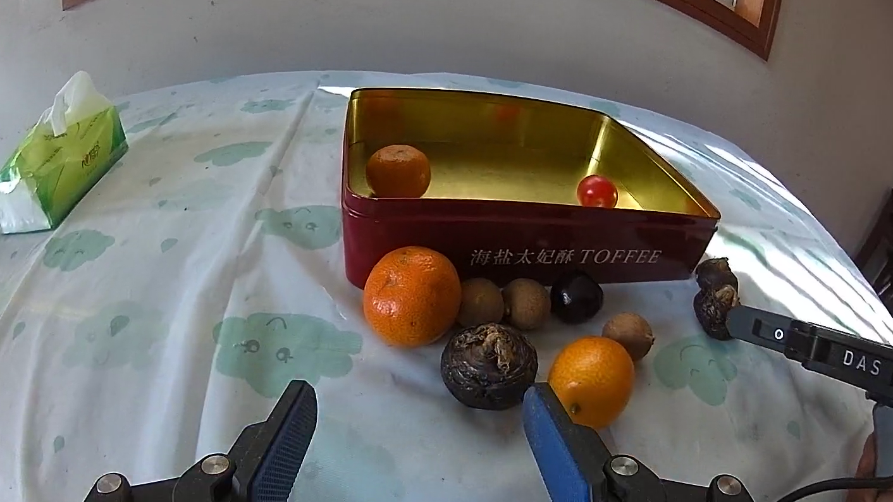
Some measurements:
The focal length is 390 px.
**Question:** Suppose you list the objects from nearest to farthest relative to the camera. Is the cherry tomato at (597,192) listed later than the dark round fruit at (487,363)?
**Answer:** yes

**Question:** If the camera were level and pointing due south, would the cherry tomato at (597,192) be toward the west or east?
**Answer:** west

**Question:** If you cropped rows off the top of the photo one at a time, which of the cherry tomato at (597,192) or the dark round fruit at (487,363) would disappear first?
**Answer:** the cherry tomato

**Question:** If you covered the right half of this photo with your hand, would most of the cherry tomato at (597,192) still be visible?
**Answer:** no

